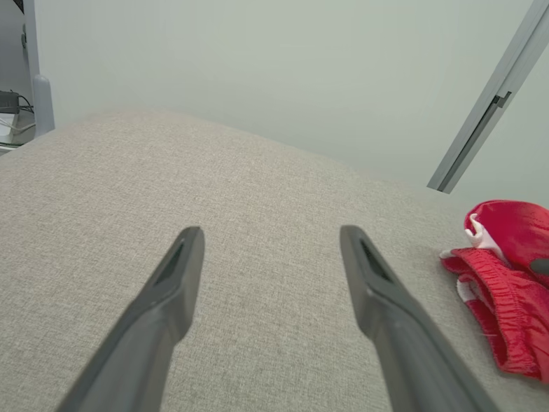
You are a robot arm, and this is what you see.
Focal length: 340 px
Operator: Can you tell how far the point at (351, 78) is from the camera? (in cm)
Robot: 73 centimetres.
Operator: What is the depth separation between the point at (45, 343) and the point at (442, 170), the farther of the two? (in cm)
Robot: 61 centimetres.
Operator: In this picture, how far from the camera is the point at (330, 364)? (in cm)
Robot: 23 centimetres.
Operator: Checking: how far is the point at (178, 76) from my camera right now? (in cm)
Robot: 79 centimetres.
Operator: Estimate the distance between the camera and the point at (195, 237). (in cm)
Robot: 10 centimetres.
Operator: Using depth, how far is the point at (330, 364) from the point at (195, 237)? (in cm)
Robot: 18 centimetres.
Operator: For this image, determine the depth of the point at (3, 183). (in cm)
Robot: 31 centimetres.
